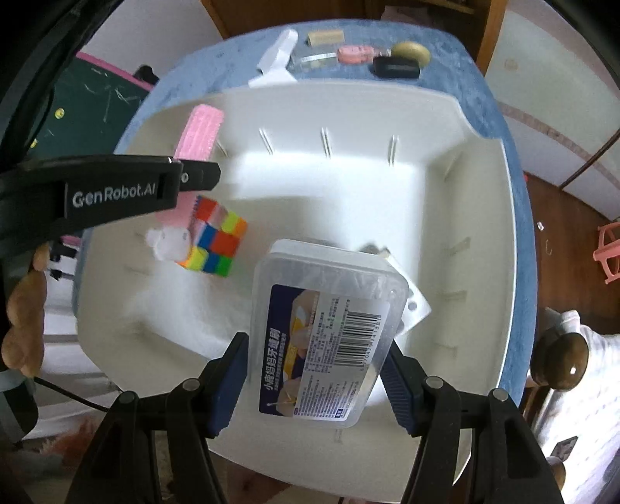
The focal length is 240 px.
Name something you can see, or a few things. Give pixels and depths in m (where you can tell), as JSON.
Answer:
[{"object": "cube", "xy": [215, 244], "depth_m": 0.173}, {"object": "clear box", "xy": [329, 329]}]

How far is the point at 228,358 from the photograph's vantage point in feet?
0.294

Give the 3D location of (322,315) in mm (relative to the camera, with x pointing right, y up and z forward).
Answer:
(3, -15, 86)

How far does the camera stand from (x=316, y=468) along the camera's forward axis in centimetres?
10.1

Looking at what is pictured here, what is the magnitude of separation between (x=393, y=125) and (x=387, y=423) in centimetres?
23.2

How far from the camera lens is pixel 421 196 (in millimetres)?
185

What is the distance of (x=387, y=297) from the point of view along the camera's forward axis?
0.083m

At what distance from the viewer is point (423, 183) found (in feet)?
0.610

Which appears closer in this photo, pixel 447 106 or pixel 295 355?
pixel 295 355

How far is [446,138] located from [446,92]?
0.149 meters

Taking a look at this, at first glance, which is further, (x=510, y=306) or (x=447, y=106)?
(x=447, y=106)

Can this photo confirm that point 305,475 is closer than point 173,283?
Yes

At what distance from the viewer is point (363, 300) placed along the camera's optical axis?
8.3 cm

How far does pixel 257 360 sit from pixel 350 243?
125 millimetres

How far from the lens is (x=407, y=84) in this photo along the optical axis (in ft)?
0.691

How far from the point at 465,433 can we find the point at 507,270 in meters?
0.085

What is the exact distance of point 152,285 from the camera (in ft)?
0.727

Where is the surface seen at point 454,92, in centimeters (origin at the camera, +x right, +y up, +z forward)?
(17.8, 22.9, 19.8)
